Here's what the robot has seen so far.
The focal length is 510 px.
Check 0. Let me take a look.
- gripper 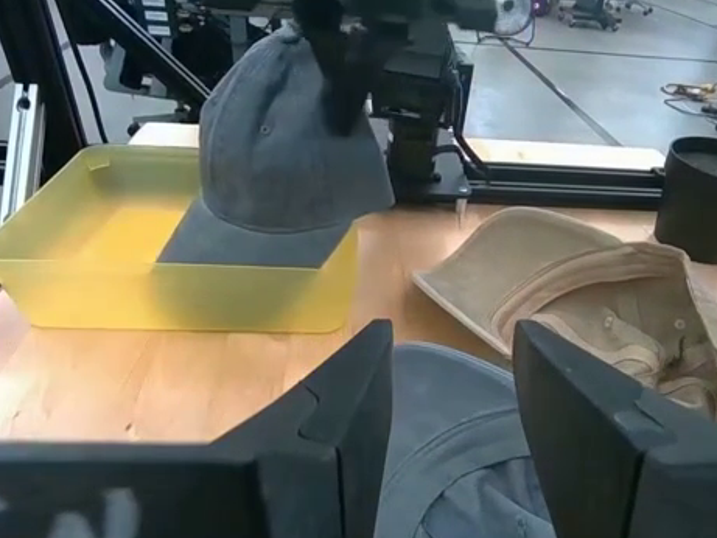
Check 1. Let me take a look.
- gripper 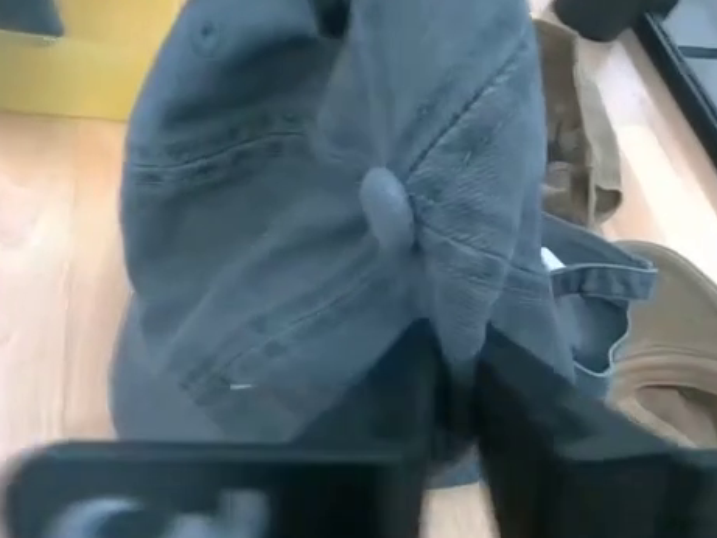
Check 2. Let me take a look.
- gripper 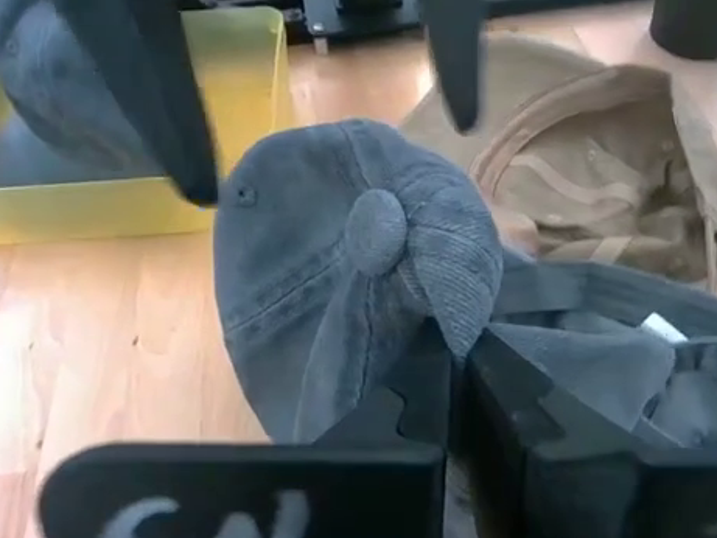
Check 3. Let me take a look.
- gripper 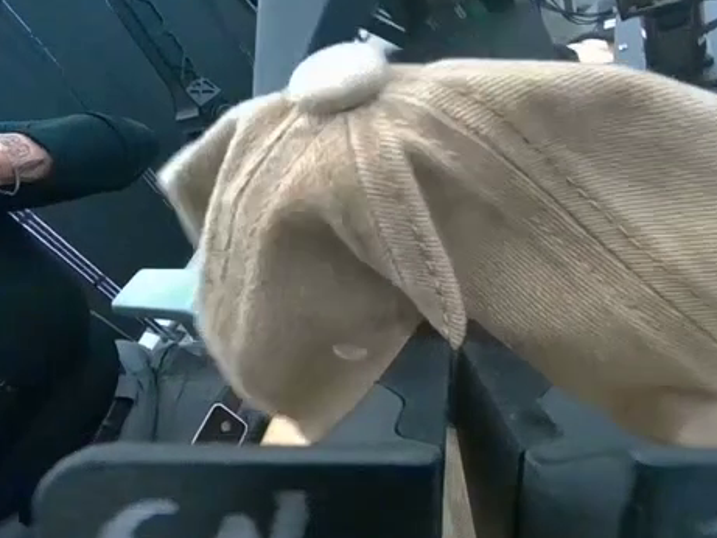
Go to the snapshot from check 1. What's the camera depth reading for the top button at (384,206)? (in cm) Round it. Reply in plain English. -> The top button at (384,206) sits about 9 cm away.
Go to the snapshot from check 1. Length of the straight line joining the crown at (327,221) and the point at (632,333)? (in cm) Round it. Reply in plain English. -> Best guess: 29 cm.
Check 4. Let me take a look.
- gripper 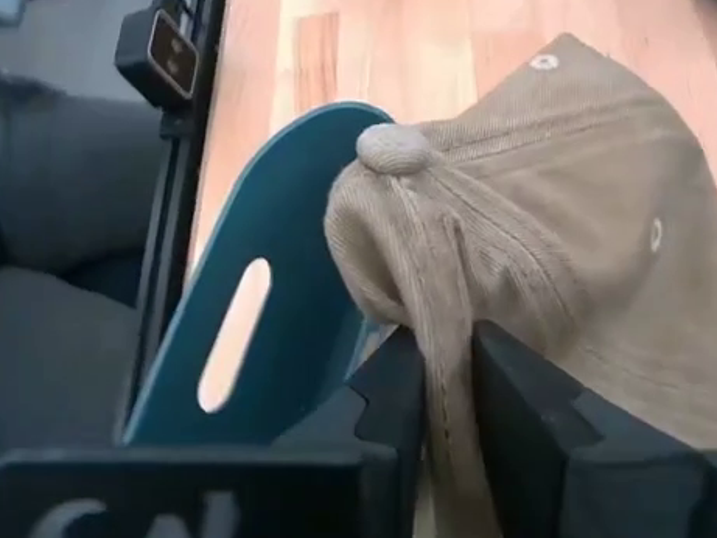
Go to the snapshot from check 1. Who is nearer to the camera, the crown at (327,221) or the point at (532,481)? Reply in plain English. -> The point at (532,481).
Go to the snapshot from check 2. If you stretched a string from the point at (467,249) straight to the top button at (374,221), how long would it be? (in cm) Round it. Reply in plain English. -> They're about 2 cm apart.
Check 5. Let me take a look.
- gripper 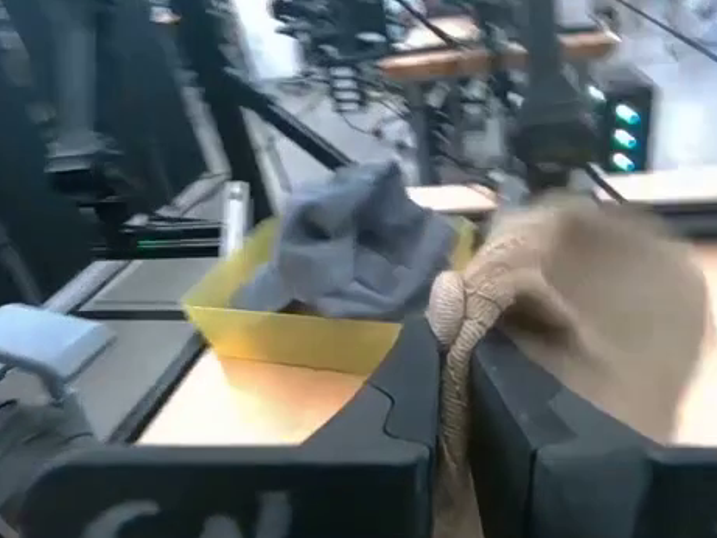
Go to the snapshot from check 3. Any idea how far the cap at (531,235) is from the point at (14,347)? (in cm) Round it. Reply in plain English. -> Roughly 77 cm.
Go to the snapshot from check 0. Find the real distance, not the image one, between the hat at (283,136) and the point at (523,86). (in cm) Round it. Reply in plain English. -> ~363 cm
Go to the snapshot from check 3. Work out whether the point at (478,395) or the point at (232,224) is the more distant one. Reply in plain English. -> Farther: the point at (232,224)
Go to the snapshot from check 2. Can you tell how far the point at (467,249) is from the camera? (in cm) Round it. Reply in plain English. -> Close to 10 cm.
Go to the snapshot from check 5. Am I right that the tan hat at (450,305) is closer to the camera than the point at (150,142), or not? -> yep
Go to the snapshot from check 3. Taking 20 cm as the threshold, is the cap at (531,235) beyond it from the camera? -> nope
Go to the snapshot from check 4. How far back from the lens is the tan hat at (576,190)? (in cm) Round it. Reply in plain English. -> Close to 11 cm.
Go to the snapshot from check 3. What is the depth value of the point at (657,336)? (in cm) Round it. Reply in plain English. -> Roughly 10 cm from the viewpoint.
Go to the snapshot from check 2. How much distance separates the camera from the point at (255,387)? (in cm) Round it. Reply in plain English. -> Estimated at 14 cm.
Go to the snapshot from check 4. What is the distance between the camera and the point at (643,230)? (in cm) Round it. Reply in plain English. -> 11 cm, roughly.
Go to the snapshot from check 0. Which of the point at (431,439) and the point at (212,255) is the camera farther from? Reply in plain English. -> The point at (212,255) is the more distant one.
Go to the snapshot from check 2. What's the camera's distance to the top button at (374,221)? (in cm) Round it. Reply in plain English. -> About 11 cm from the camera.
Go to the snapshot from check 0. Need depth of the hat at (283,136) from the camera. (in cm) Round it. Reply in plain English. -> Around 34 cm.
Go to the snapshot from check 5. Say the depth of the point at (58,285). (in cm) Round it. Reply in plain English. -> It's 258 cm away.
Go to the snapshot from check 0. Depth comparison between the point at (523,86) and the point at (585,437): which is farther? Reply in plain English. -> It's the point at (523,86).
